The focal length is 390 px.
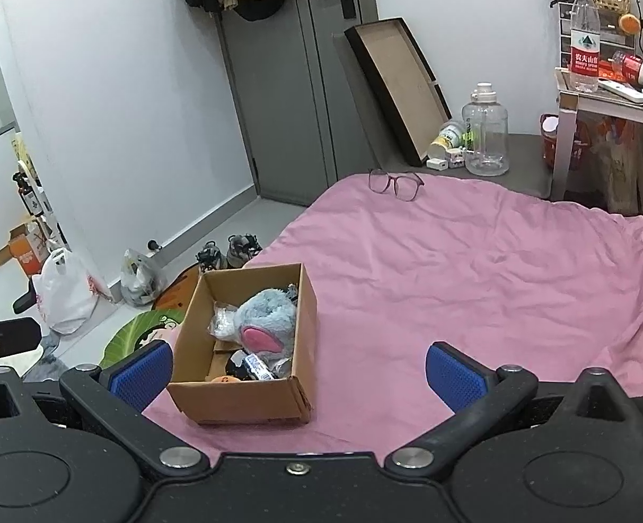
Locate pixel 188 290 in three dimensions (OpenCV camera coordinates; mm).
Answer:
(-502, 112, 1446)

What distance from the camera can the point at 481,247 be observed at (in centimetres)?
64.5

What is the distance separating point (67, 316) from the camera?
1.298 metres

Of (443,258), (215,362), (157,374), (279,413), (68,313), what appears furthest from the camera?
(68,313)

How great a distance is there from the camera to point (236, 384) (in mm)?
393

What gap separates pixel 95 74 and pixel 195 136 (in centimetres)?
55.6

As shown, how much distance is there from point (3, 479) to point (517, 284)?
0.623m

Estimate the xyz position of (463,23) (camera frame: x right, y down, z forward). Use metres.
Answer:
(0.454, -0.735, 1.018)

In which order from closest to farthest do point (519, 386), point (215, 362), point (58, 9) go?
point (519, 386) → point (215, 362) → point (58, 9)

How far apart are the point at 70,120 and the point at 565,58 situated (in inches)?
61.27

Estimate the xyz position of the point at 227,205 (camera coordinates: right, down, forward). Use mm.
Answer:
(-449, -270, 1852)

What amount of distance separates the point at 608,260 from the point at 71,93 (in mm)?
1575

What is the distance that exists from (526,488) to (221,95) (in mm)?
1866

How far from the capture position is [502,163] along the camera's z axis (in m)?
0.902

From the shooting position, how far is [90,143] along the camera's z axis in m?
1.217

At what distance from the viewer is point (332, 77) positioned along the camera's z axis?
140.5cm

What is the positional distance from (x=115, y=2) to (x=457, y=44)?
1.229 m

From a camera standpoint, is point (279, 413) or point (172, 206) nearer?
point (279, 413)

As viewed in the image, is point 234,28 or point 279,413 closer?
point 279,413

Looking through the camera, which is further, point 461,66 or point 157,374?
point 461,66

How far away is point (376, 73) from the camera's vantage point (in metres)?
0.933

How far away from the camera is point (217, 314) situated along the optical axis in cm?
55.8

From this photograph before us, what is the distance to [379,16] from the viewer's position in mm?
1154
